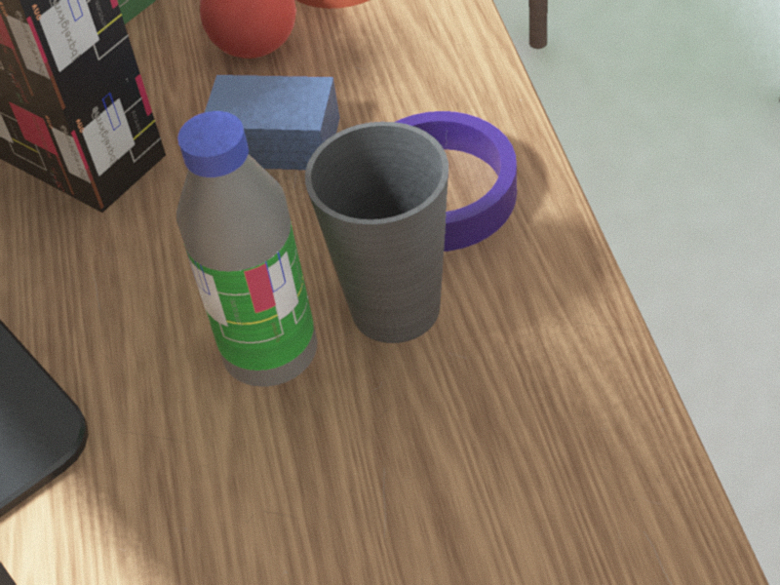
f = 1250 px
Measured in 3D, the distance from the cup at pixel [389, 250] to the bottle at pixel [243, 254] is 7 cm.
Between the cup at pixel [389, 250] and point [388, 45], the one lying at greater depth is point [388, 45].
The bottle at pixel [243, 254] appears at a camera distance of 59 cm.
How much farther point [149, 71] is than point [436, 314] from the camera: 16 cm.
